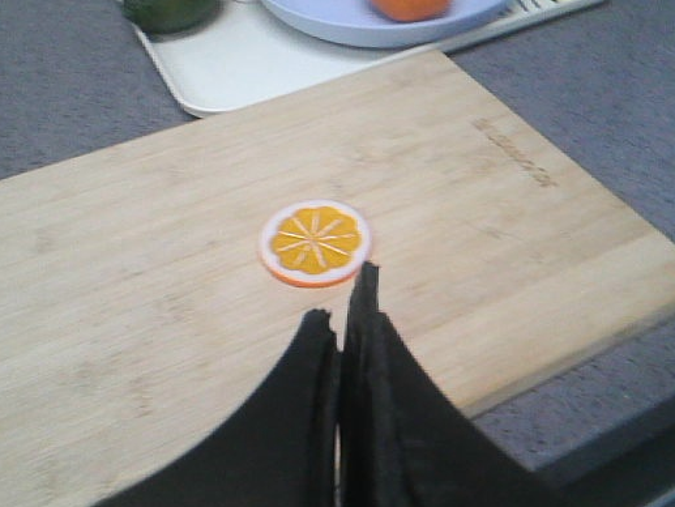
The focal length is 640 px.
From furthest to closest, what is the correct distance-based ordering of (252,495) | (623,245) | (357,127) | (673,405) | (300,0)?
(300,0), (357,127), (623,245), (673,405), (252,495)

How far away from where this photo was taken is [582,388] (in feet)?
0.915

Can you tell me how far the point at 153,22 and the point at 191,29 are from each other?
38mm

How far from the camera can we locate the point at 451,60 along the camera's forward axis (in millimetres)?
433

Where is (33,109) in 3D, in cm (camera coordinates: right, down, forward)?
(-21.0, -10.0, 44.5)

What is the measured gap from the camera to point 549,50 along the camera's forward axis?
0.465 meters

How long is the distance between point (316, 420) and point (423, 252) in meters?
0.239

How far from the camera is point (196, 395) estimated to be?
271mm

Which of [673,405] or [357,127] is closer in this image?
[673,405]

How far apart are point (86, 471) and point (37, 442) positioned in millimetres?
26

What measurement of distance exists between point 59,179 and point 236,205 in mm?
106

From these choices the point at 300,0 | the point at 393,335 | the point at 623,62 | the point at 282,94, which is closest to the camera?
the point at 393,335

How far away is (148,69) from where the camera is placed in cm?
47.3

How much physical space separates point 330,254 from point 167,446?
11.4 cm

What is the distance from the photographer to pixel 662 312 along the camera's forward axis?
0.959 ft

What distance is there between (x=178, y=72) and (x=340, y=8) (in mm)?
149

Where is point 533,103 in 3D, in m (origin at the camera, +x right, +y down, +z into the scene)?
(0.131, -0.100, 0.420)

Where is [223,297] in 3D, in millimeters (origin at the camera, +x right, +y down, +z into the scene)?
(-54, 20, 306)

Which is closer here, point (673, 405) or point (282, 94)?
point (673, 405)

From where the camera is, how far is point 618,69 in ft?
1.448

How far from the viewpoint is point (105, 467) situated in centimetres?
25.2

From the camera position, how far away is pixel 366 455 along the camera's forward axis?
0.088 metres

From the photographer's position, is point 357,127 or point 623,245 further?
point 357,127
